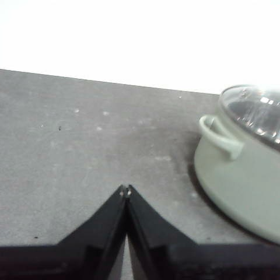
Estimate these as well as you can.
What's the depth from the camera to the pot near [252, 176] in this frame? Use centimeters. 32.7
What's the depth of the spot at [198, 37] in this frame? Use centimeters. 73.4
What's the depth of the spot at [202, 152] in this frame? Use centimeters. 40.9
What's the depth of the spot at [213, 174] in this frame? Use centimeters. 37.4
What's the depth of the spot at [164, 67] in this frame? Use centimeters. 76.8
